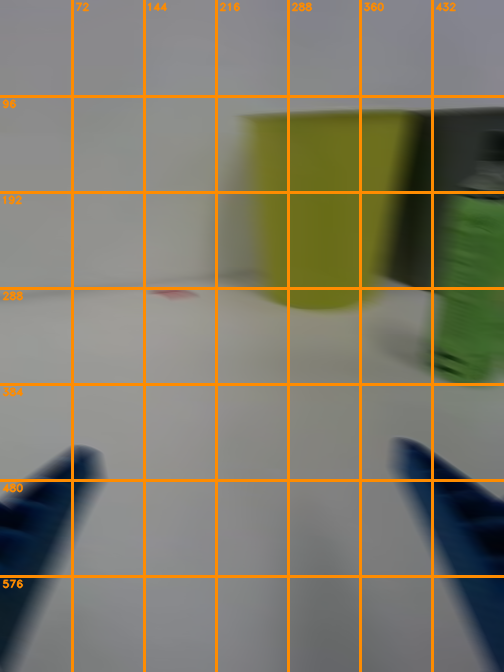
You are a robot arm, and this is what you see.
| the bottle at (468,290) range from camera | 34 cm |
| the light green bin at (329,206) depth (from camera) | 46 cm |
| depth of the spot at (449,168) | 50 cm |
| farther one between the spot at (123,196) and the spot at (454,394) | the spot at (123,196) |
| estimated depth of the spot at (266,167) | 47 cm |
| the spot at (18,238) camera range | 57 cm |
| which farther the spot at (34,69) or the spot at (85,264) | the spot at (85,264) |
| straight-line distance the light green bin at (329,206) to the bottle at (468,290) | 19 cm |
